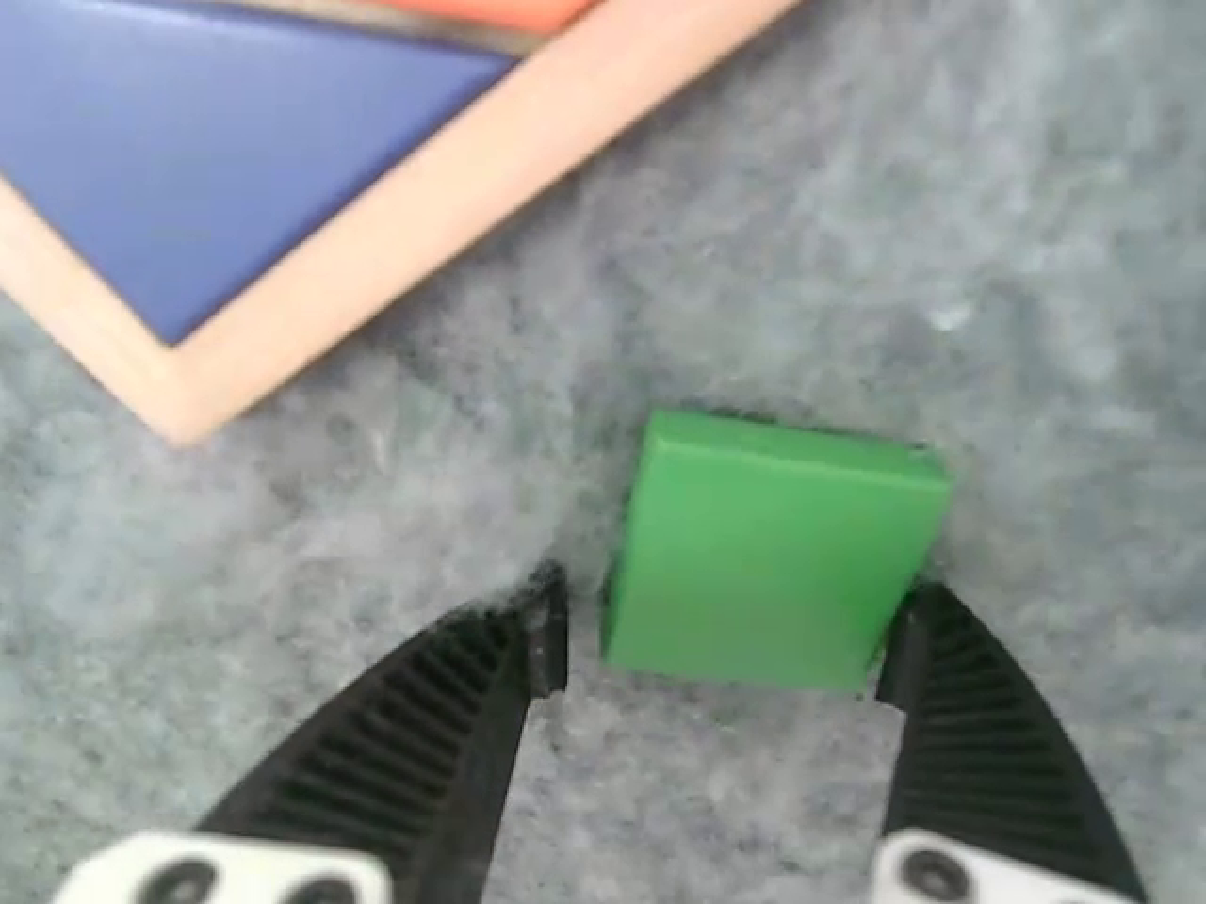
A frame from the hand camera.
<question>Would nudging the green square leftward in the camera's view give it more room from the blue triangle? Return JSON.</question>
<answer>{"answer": "no"}</answer>
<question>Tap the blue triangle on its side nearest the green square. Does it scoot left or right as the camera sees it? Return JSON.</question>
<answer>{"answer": "left"}</answer>
